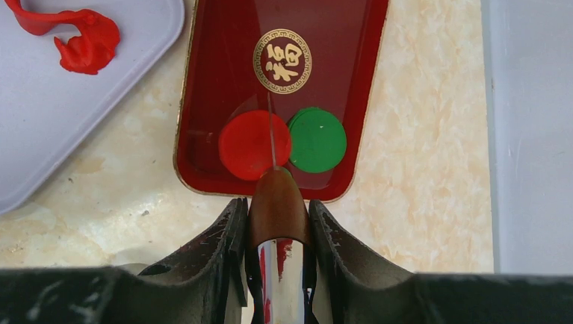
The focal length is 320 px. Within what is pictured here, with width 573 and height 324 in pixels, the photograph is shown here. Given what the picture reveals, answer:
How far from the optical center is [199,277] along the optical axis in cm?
6.6

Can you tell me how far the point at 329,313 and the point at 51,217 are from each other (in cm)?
24.9

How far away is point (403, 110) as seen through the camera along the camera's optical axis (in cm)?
34.7

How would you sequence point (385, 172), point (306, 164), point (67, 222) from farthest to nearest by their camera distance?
point (385, 172), point (306, 164), point (67, 222)

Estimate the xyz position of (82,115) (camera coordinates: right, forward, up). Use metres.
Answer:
(-0.151, 0.238, 0.035)

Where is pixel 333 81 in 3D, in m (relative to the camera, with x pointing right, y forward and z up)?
(0.045, 0.308, 0.077)

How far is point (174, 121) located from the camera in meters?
0.264

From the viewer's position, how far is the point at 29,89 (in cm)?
22.4

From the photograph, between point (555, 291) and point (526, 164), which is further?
point (526, 164)

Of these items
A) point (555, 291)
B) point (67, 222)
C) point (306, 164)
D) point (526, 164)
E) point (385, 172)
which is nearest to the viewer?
point (555, 291)

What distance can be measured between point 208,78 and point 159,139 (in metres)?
0.064

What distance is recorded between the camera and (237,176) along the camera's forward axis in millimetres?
287

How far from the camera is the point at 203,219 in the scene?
0.288 meters

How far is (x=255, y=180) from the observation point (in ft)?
0.962

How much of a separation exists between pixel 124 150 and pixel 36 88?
0.229 feet

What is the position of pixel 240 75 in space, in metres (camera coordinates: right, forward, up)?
(-0.039, 0.275, 0.073)

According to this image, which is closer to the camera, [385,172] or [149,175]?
[149,175]

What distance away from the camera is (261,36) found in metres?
0.276

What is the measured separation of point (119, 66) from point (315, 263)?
0.215 meters

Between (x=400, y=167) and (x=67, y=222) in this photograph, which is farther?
(x=400, y=167)

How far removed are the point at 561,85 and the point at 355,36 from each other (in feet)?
0.747

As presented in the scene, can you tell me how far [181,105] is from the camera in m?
0.251

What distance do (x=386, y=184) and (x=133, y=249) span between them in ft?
0.850
